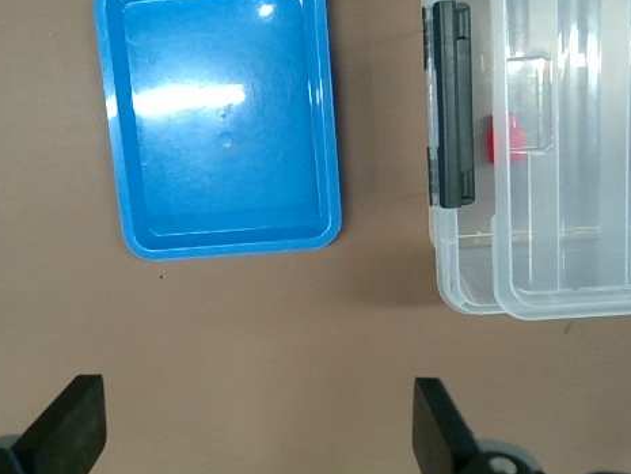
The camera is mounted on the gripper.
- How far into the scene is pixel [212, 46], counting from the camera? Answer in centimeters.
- 60.5 cm
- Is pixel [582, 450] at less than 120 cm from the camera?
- yes
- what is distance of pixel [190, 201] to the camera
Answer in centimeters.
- 64.3 cm
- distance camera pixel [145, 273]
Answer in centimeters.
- 66.1 cm
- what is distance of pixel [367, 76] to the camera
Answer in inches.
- 24.3 in
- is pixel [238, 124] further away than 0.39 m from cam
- yes
